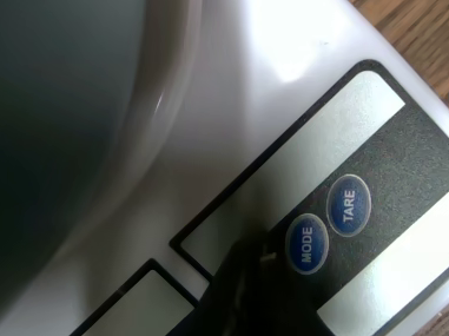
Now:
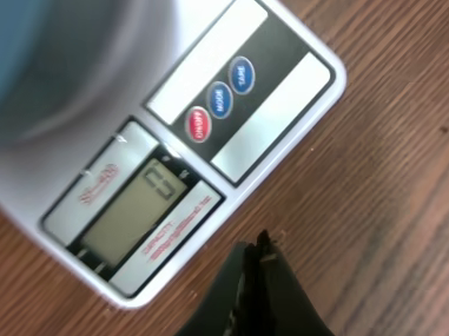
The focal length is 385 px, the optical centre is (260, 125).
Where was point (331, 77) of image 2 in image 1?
out of view
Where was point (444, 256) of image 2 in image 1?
out of view
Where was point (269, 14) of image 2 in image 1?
[406, 104]
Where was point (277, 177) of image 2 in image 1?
out of view
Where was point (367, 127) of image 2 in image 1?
out of view
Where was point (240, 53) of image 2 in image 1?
[350, 169]
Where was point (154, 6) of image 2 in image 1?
[206, 77]
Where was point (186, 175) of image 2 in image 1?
out of view
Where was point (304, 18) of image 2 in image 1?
[443, 100]
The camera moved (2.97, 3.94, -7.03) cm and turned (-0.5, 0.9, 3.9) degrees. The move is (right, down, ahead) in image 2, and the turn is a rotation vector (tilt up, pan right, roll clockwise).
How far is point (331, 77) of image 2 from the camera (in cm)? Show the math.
Same point in image 1: out of view, so can't triangulate
Depth by eye ≈ 16.7 cm
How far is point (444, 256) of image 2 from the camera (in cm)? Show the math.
Same point in image 1: out of view, so can't triangulate
Depth by eye ≈ 17.9 cm
